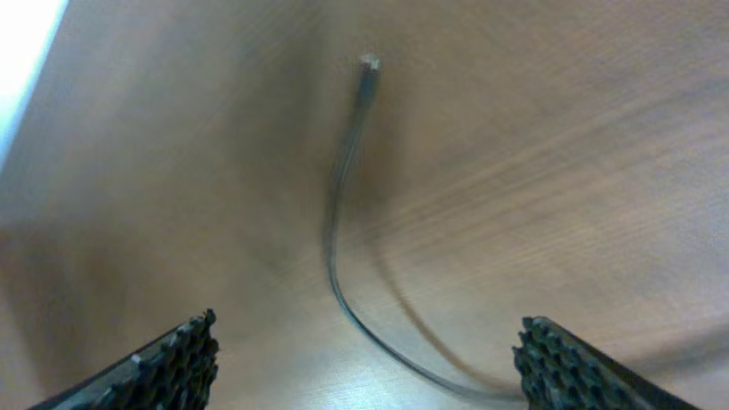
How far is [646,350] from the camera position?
0.177m

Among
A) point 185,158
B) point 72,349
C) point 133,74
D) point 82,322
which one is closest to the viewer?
point 185,158

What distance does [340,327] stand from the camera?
0.274m

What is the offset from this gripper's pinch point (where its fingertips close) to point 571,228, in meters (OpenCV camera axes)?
(0.106, -0.023, 0.091)

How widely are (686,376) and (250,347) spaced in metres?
0.302

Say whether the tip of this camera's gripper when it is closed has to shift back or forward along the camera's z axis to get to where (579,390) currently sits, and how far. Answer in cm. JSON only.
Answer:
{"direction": "back", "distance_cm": 2.8}

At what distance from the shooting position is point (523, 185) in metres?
0.194

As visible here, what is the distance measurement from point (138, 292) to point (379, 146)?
0.354 m

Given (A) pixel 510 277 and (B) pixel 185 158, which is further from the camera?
(B) pixel 185 158

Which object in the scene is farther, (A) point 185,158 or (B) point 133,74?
(B) point 133,74

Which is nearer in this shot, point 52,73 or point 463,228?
point 463,228

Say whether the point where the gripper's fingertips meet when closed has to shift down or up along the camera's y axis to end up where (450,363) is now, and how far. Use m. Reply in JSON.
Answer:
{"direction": "down", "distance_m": 0.066}

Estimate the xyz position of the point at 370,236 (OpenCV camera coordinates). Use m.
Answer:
(0.006, 0.022, 0.247)

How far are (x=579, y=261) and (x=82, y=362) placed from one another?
26.00 inches

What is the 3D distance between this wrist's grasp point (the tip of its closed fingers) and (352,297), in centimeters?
17.1

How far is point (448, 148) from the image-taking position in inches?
8.34

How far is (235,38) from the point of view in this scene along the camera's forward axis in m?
0.284

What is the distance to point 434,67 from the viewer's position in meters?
0.209

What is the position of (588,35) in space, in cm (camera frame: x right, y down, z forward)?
(10.5, -7.8, 17.0)

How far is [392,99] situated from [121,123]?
316 mm

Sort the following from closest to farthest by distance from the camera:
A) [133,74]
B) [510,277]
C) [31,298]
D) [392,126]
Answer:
[510,277]
[392,126]
[133,74]
[31,298]

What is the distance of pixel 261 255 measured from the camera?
30.5cm

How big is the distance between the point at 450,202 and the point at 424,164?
0.089ft

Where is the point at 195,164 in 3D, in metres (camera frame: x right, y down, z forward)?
(-0.150, -0.035, 0.332)

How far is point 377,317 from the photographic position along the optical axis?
0.835ft

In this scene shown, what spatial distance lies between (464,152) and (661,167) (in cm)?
8.9

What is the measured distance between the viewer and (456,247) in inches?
8.60
